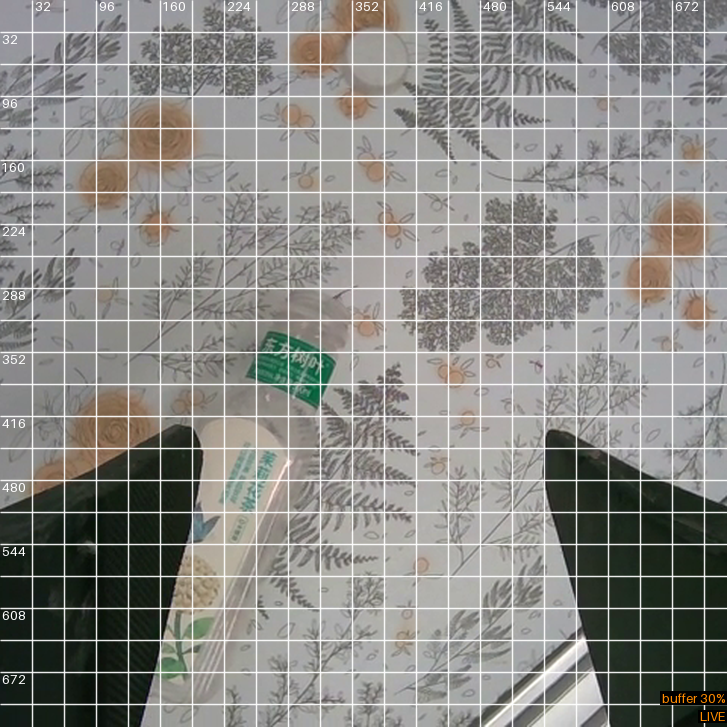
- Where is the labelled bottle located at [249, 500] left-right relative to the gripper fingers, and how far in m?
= 0.055 left
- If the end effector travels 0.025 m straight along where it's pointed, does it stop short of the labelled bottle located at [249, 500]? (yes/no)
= yes
